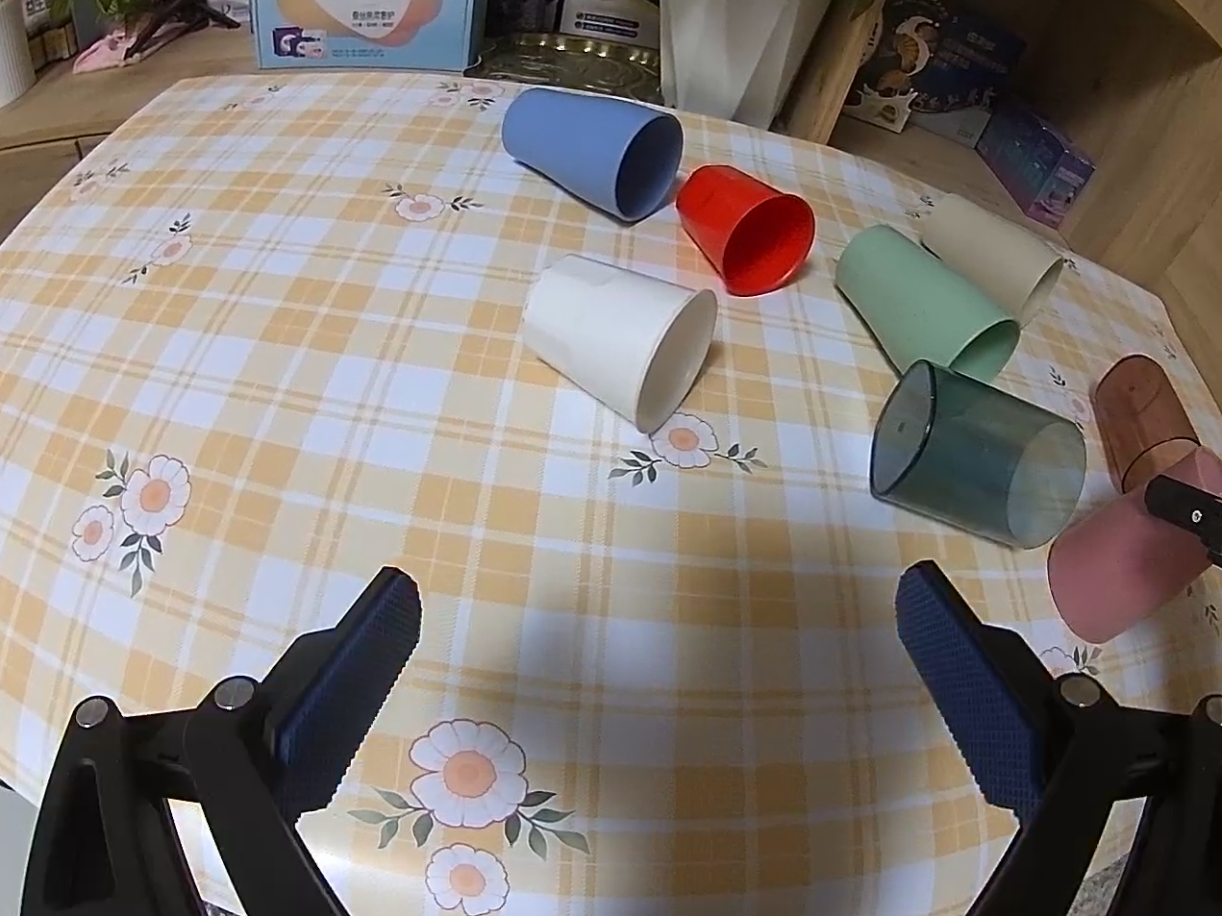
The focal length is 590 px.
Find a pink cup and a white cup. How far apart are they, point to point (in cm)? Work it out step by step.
Pink cup: pixel (1115, 564), depth: about 21.5 cm
White cup: pixel (629, 338), depth: about 22.2 cm
Gap across the image: about 25.6 cm
Depth gap = 22.2 - 21.5 = 0.7 cm
Distance = sqrt(gap across the image^2 + depth gap^2) = sqrt(25.6^2 + 0.7^2) = 25.6 cm
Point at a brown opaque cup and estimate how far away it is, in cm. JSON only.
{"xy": [1141, 416], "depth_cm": 30.0}
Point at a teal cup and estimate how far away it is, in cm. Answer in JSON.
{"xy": [907, 295], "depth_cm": 29.9}
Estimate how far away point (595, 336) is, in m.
0.229
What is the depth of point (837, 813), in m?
0.170
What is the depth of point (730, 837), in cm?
16.0
